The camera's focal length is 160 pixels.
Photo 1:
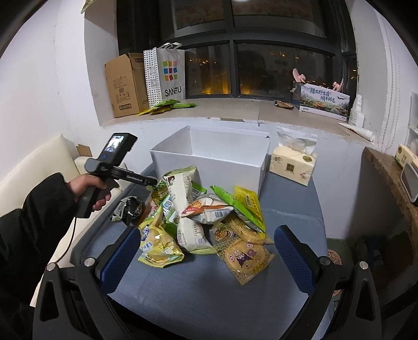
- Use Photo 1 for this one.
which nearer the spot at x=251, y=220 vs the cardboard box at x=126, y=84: the spot at x=251, y=220
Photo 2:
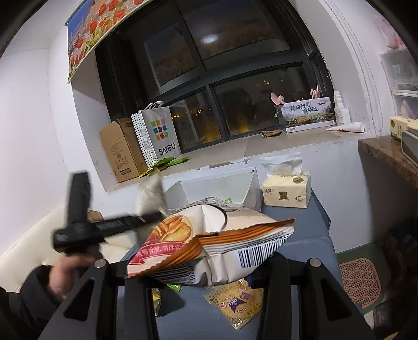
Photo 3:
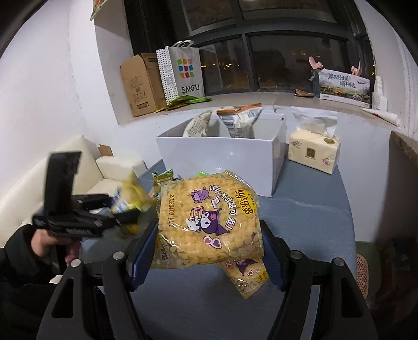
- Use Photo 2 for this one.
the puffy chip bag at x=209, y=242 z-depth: 6.7cm
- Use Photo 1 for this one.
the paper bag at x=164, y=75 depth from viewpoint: 79.4cm
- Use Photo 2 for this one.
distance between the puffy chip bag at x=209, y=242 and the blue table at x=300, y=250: 29.4cm
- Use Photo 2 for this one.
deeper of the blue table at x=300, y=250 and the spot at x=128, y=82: the spot at x=128, y=82
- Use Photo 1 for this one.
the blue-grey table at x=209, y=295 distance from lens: 21.5cm
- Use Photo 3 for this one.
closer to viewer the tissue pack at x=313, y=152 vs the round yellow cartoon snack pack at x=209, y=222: the round yellow cartoon snack pack
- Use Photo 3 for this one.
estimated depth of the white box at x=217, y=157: 30.6cm
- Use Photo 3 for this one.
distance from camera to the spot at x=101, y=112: 88.0cm
